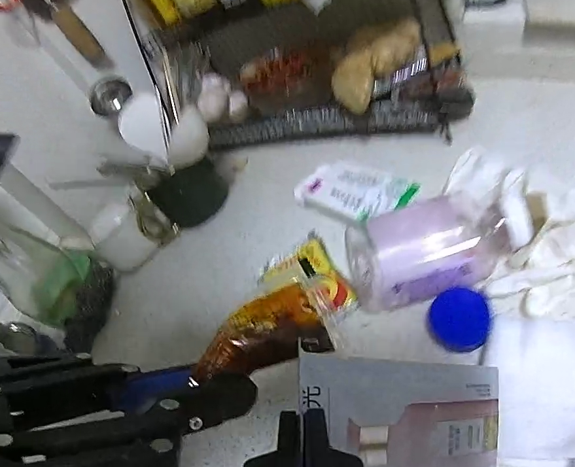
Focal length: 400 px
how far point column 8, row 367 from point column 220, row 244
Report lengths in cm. about 31.9cm
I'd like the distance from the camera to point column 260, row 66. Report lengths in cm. about 51.1cm
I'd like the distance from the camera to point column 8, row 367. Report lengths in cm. about 15.9cm
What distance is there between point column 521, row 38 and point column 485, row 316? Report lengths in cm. about 34.0cm
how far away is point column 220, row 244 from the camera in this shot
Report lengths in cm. about 46.7cm
